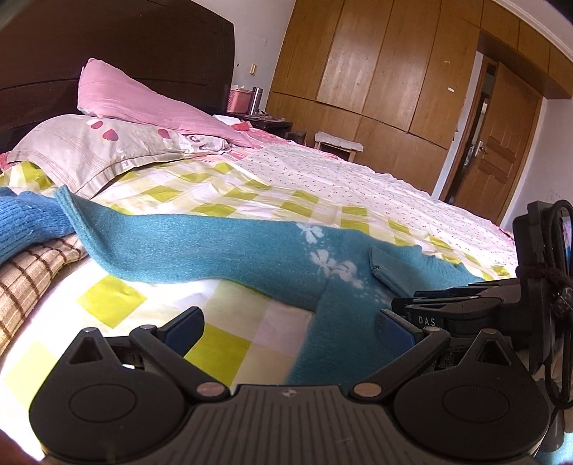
What's the distance to the point at (252, 367) from the camera position?
A: 7.9 inches
B: 5.3 inches
A: 7.9 inches
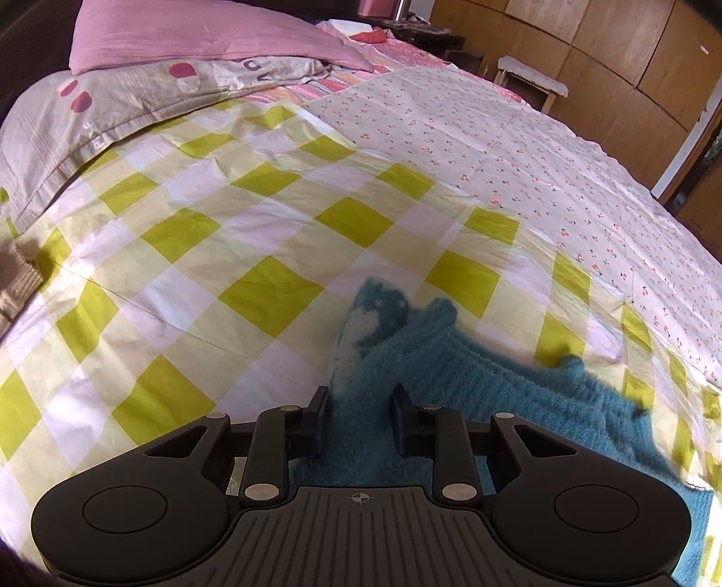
What's the distance to the point at (572, 166) from the camera position?
A: 21.8 inches
B: 43.2 inches
A: 21.8 inches
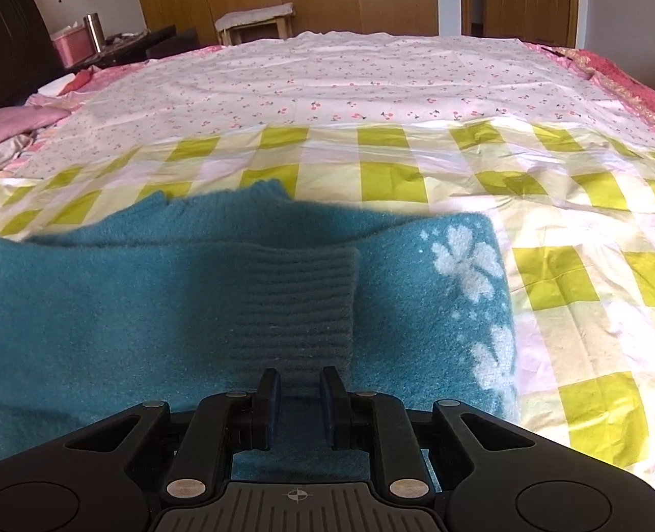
What's the distance to the point at (181, 276) from the camera position?
A: 13.5 inches
B: 8.7 inches
B: 8.7 inches
